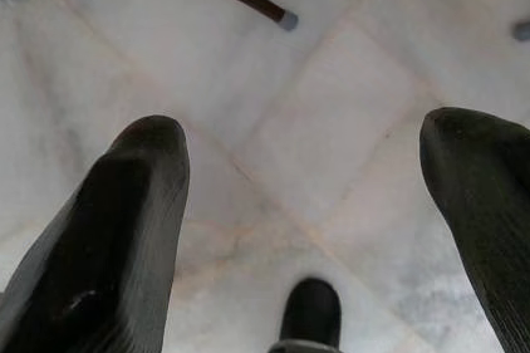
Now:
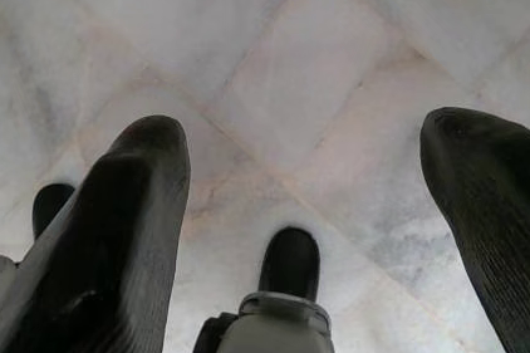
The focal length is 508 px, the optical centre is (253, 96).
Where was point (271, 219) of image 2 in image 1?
[296, 269]
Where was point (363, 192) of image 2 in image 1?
[389, 246]
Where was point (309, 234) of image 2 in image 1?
[330, 286]
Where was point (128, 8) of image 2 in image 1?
[160, 54]
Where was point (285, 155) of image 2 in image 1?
[311, 205]
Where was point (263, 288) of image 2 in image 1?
[285, 339]
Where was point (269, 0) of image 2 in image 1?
[298, 51]
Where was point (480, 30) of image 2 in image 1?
[507, 86]
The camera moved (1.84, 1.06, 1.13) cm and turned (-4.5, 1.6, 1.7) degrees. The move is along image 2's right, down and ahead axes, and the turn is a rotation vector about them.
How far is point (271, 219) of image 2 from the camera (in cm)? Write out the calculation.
Match in image 1: (296, 269)
Lens distortion: small
With the camera's turn undone = (296, 269) rotated by (4.5, -1.6, -1.7) degrees = (285, 224)
Disparity in x = 285 - 271 = 14 px
Pixels from centre = 285 - 253 = 32 px
Depth = (focal length · move right - pixels from centre · move ahead) / disparity = (508 · 1.84 - 32 · 1.13) / 14 = (934.72 - 36.16) / 14 = 898.56 / 14 = 64.2 cm
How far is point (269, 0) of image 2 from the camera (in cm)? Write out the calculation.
Match in image 1: (298, 51)
Lens distortion: small
With the camera's turn undone = (298, 51) rotated by (4.5, -1.6, -1.7) degrees = (282, 9)
Disparity in x = 282 - 269 = 13 px
Pixels from centre = 282 - 253 = 29 px
Depth = (focal length · move right - pixels from centre · move ahead) / disparity = (508 · 1.84 - 29 · 1.13) / 13 = (934.72 - 32.77) / 13 = 901.95 / 13 = 69.4 cm
